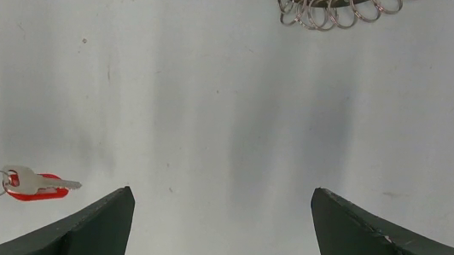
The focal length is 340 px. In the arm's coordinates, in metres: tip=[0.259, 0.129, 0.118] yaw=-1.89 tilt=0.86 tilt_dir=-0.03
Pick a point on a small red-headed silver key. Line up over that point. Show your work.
Small red-headed silver key: at (32, 182)
Spot straight below the gripper: (267, 168)
Gap right in the picture ≈ -0.144 m
Gap up in the picture ≈ -0.005 m
Picture right, in the arm's axes = (cos(yaw), sin(yaw)) = (cos(-1.89), sin(-1.89)) = (-0.314, -0.949)
Picture up, in the arm's axes = (-sin(yaw), cos(yaw)) = (0.949, -0.314)
Move = gap right × picture right + gap up × picture up = -0.144 × (-0.314, -0.949) + (-0.005) × (0.949, -0.314) = (0.040, 0.138) m
Target = tip + move = (0.259, 0.129) + (0.040, 0.138) = (0.299, 0.267) m
Length of the move = √(0.040² + 0.138²) = 0.144 m
Already lined up (within 0.02 m)? 0.144 ≥ 0.02, so no
